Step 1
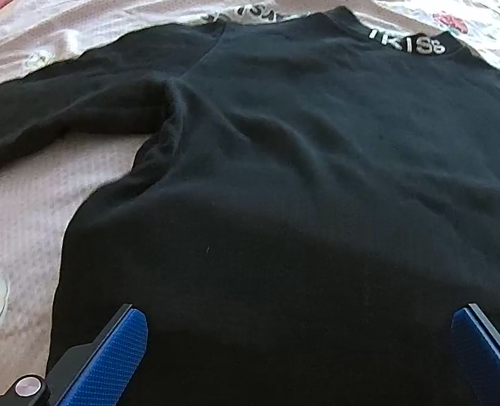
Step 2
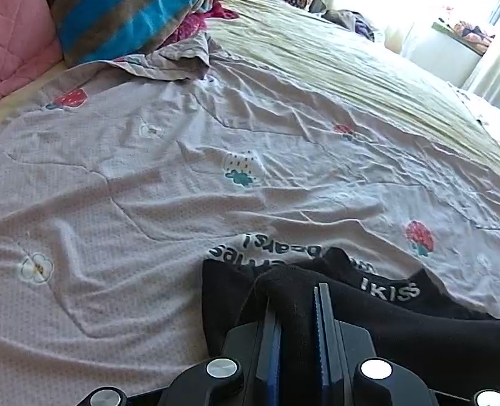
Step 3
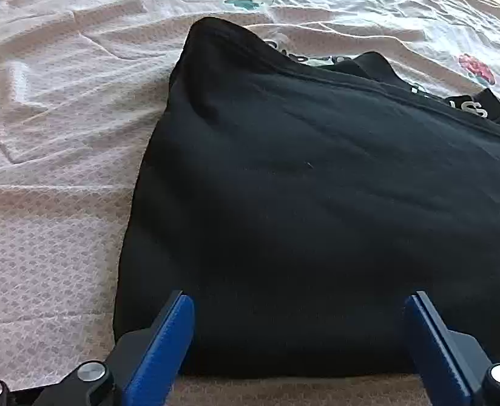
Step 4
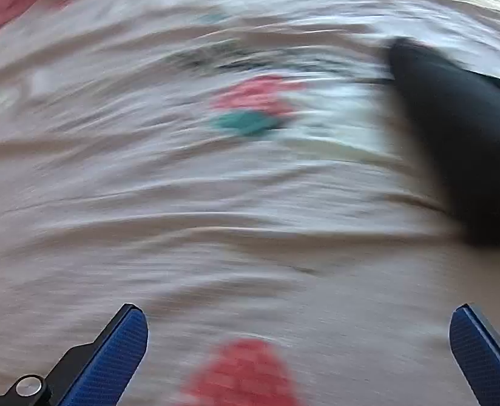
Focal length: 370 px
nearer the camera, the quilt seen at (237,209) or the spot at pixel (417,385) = spot at pixel (417,385)
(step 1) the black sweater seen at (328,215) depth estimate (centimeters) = 19.4
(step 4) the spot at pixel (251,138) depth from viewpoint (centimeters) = 27.8
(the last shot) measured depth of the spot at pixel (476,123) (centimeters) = 21.5
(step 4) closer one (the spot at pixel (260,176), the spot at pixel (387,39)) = spot at pixel (260,176)
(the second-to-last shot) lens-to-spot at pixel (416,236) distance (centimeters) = 15.8
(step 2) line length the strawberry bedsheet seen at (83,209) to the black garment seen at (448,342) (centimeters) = 35.4
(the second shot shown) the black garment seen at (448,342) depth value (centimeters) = 12.0
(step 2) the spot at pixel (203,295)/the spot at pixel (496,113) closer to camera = spot at pixel (203,295)
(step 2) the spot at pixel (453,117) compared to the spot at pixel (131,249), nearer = spot at pixel (131,249)
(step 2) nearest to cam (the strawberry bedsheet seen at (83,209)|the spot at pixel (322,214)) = strawberry bedsheet seen at (83,209)
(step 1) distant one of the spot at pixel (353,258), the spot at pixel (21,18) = spot at pixel (21,18)
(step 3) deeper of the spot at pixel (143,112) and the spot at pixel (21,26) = spot at pixel (21,26)
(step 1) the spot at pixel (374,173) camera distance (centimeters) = 22.5
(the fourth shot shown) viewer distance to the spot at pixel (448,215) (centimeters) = 22.9
